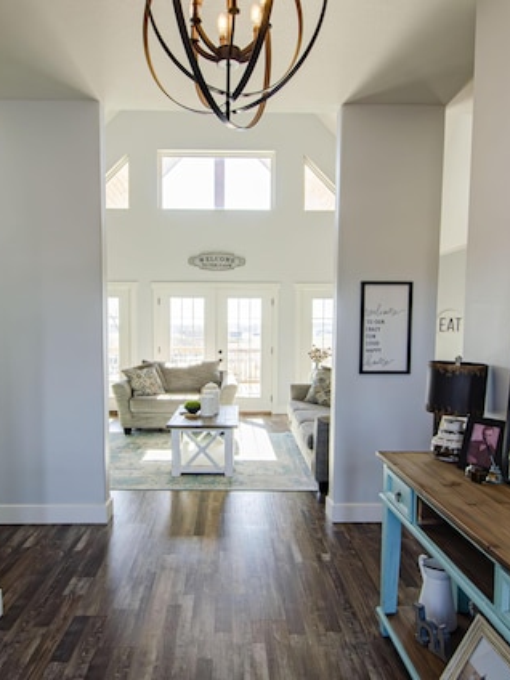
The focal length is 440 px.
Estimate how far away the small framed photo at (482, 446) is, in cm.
181.7
